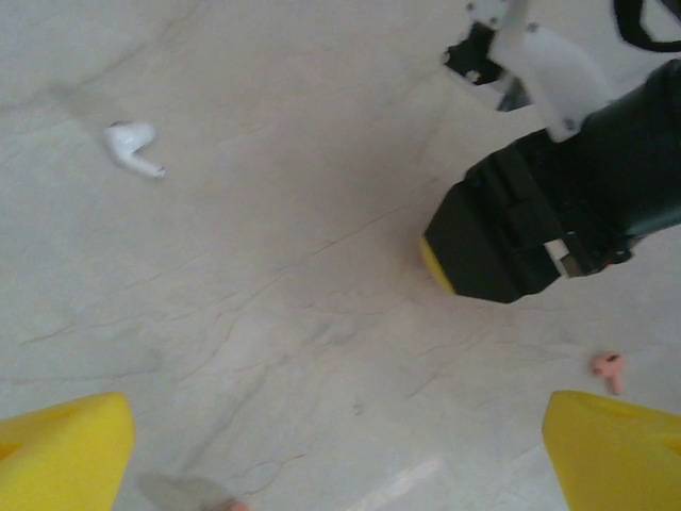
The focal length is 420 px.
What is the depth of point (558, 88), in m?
0.179
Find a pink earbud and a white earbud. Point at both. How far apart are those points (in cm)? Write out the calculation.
Pink earbud: pixel (608, 367), depth ≈ 30.4 cm
White earbud: pixel (133, 147), depth ≈ 20.8 cm
Offset in the image plane ≈ 33.1 cm
Depth offset = 30.4 − 20.8 = 9.6 cm
Distance = √(offset in the image plane² + depth offset²) = √(33.1² + 9.6²) = 34.5 cm
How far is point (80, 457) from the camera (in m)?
0.076
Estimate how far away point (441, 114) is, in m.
0.308
